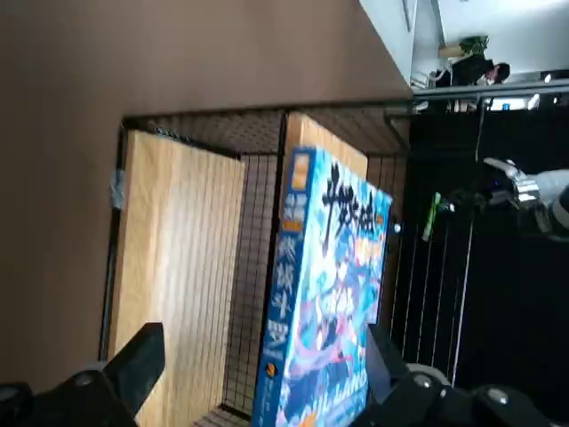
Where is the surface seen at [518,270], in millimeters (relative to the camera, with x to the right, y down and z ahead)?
(828, 186, 1216)

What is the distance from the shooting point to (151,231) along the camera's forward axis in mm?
286

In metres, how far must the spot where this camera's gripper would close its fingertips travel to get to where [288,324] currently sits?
0.021

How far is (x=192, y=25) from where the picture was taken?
322 millimetres

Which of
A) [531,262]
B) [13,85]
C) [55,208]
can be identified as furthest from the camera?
[531,262]

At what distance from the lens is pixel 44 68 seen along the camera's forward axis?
0.217 metres

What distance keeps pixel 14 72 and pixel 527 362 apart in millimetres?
1538

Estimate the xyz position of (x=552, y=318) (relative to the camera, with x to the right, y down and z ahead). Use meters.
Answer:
(0.914, 0.341, 1.173)

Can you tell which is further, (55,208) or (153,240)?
(153,240)

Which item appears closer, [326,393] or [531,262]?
[326,393]

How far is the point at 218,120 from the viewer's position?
0.788 feet

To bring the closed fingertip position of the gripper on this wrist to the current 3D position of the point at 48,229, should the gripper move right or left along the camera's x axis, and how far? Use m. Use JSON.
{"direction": "left", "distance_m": 0.151}

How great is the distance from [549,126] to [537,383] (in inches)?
34.94

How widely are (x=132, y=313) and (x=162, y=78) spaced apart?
20.1 centimetres

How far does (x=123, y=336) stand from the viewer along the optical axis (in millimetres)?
273

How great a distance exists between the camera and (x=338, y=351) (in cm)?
22.9

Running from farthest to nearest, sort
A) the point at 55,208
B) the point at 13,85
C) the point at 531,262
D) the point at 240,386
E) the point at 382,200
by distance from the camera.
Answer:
1. the point at 531,262
2. the point at 240,386
3. the point at 382,200
4. the point at 55,208
5. the point at 13,85

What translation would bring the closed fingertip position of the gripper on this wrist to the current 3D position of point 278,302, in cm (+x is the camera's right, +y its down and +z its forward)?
(0.5, -0.8, 2.1)

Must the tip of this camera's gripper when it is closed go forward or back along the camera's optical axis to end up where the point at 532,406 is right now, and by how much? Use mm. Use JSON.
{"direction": "back", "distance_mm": 69}

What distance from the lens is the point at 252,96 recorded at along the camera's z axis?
418mm

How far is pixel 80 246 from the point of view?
0.817ft

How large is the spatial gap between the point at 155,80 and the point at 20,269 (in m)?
0.177

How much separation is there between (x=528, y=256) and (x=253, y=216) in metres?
1.206

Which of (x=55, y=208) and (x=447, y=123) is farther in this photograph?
(x=447, y=123)

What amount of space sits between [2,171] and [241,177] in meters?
0.217

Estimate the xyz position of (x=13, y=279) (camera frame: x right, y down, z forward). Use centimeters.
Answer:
(-17.1, 3.8, 21.4)

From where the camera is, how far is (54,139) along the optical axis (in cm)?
22.7
